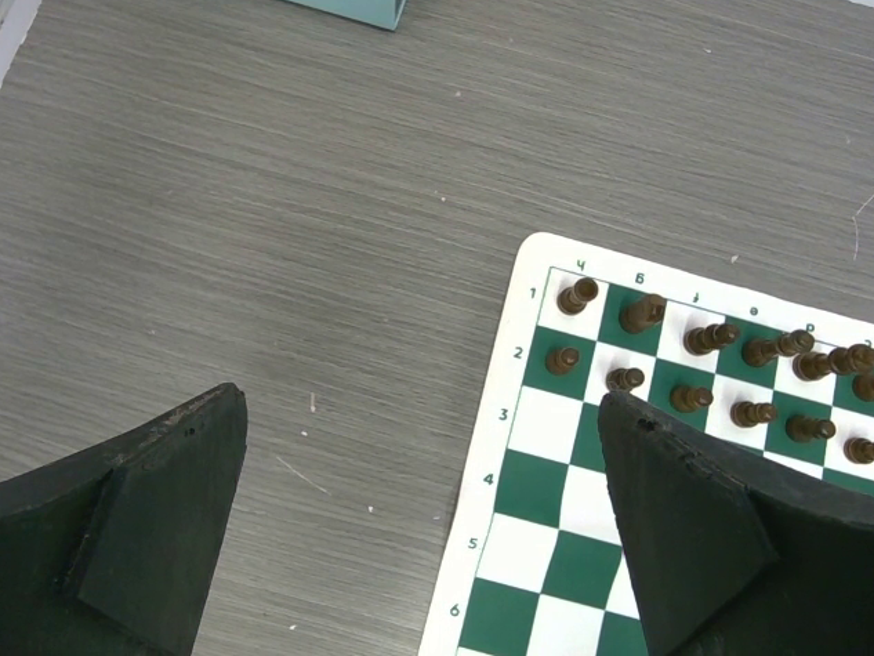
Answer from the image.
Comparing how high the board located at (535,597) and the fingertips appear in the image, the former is lower.
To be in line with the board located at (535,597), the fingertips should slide 6 centimeters right.
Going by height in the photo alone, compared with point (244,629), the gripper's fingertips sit higher.
